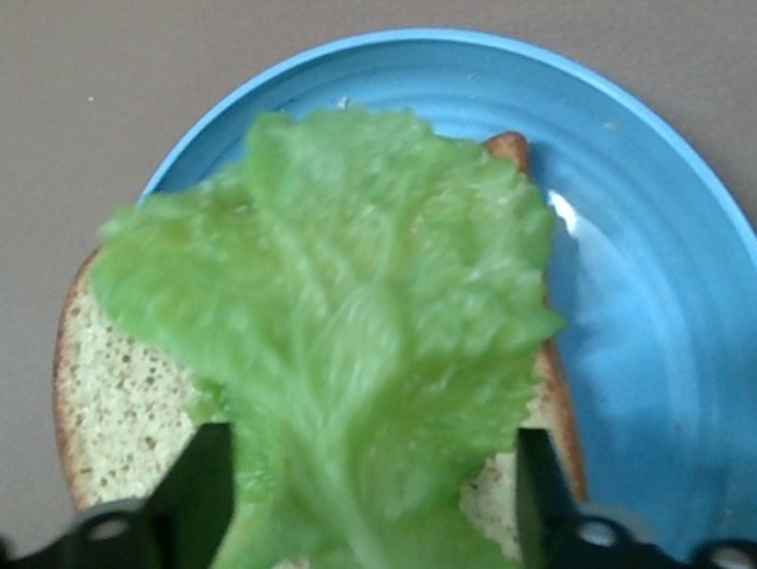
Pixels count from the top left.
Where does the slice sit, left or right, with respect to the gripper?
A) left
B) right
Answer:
A
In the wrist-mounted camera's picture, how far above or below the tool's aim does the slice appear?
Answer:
Up 0.002 metres.
